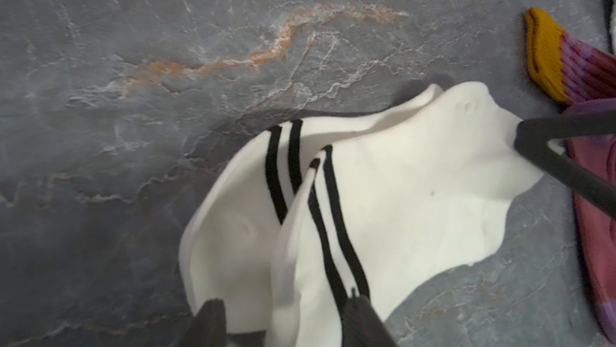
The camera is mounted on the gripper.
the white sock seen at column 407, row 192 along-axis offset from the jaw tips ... 7.6 cm.
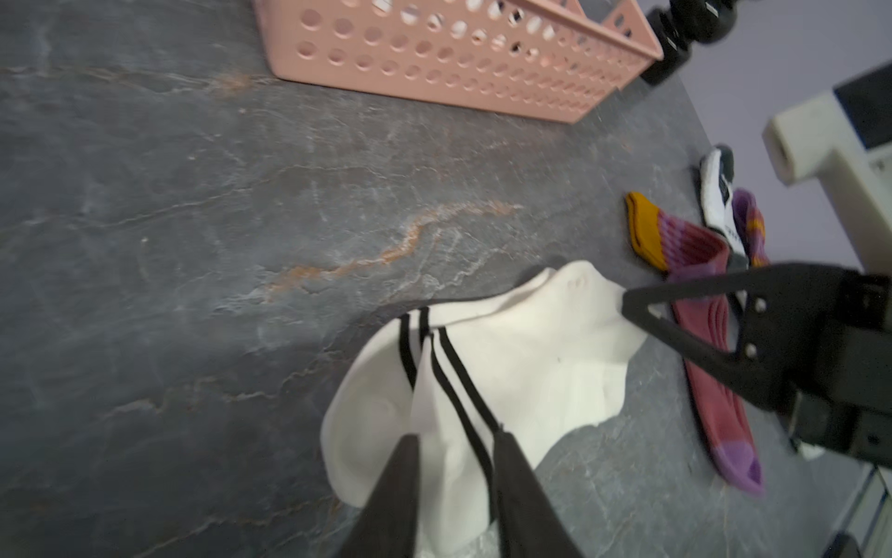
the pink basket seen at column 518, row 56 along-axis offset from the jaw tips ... 17.5 cm.
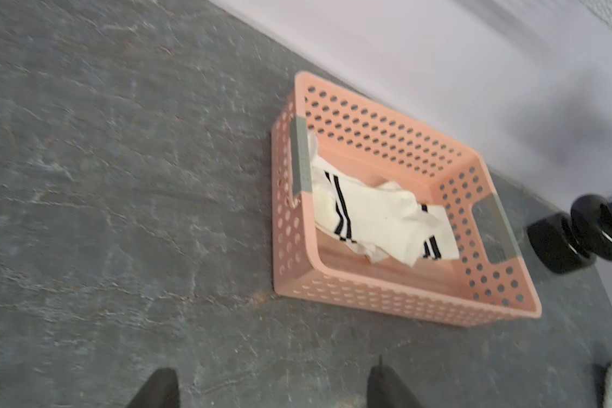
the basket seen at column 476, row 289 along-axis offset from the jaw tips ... 28.0 cm.
